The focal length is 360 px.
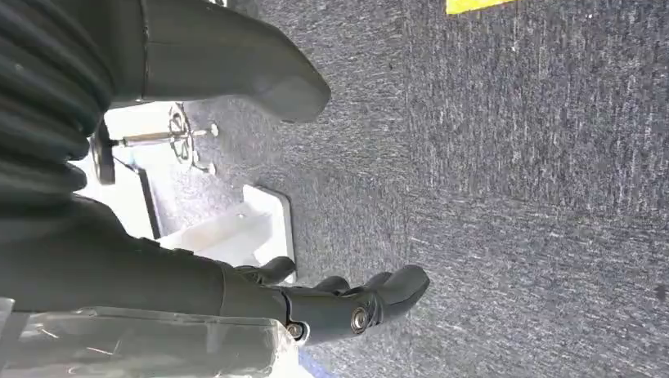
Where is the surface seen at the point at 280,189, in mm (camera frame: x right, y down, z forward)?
(-158, 3, 1044)

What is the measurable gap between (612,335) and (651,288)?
3.62 inches

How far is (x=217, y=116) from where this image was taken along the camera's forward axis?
4.027 ft

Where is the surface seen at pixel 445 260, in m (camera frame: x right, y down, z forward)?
(0.212, 0.138, 0.676)

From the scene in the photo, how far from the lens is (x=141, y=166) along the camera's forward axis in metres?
2.066

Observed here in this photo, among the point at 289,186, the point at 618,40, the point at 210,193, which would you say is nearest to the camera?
the point at 618,40

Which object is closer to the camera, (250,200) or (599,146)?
(599,146)

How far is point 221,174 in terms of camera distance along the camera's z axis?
132.0 centimetres

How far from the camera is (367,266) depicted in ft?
2.776

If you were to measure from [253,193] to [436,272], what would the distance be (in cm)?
67.7

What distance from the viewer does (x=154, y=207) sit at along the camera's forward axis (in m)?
2.133

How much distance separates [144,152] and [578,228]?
6.888 ft

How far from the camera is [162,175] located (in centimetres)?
187.0

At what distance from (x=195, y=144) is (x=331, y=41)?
2.891ft

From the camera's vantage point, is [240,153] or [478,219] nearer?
[478,219]

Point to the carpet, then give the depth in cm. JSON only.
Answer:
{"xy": [541, 157], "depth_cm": 50.8}

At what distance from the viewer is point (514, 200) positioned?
55.0 centimetres

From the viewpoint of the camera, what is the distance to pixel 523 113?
1.683 feet
